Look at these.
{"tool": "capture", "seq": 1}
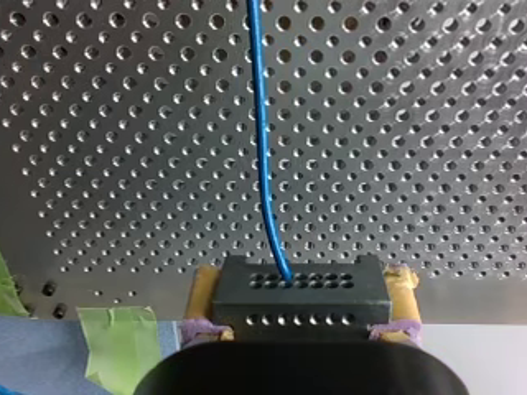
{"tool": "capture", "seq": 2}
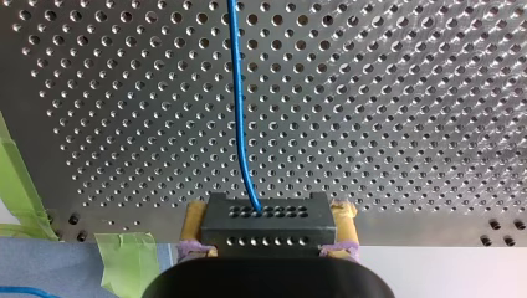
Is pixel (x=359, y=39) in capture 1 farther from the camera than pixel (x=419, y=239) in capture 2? no
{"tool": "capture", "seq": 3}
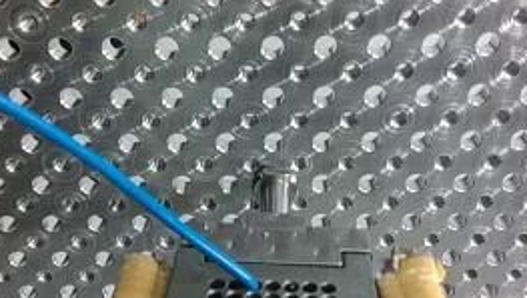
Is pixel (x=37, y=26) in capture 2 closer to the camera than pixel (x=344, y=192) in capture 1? yes
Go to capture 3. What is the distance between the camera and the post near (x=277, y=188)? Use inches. around 9.9 inches
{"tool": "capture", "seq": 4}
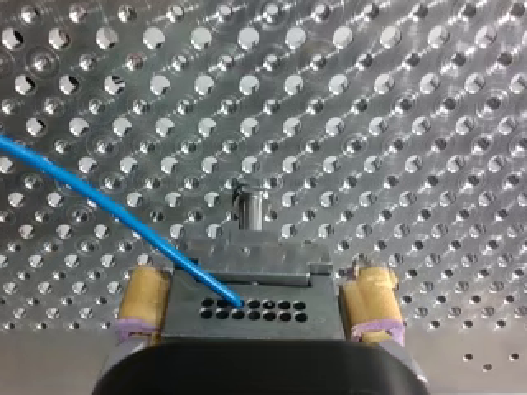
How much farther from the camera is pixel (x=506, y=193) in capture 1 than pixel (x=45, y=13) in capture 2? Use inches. 3.0 inches
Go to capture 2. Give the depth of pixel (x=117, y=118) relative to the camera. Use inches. around 14.0 inches
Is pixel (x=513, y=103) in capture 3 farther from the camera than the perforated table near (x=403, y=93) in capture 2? no
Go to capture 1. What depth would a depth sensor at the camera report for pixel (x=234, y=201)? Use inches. around 15.1 inches
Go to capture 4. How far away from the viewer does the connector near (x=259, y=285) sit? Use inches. around 6.4 inches
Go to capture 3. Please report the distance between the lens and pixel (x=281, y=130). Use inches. around 9.8 inches
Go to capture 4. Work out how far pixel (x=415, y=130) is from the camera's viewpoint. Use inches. around 9.5 inches
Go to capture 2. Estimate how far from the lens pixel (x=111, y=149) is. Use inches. around 14.9 inches
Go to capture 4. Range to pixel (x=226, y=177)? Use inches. around 9.9 inches
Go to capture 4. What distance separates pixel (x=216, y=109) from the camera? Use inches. around 9.2 inches
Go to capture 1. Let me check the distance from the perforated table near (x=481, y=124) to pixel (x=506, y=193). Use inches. around 2.7 inches
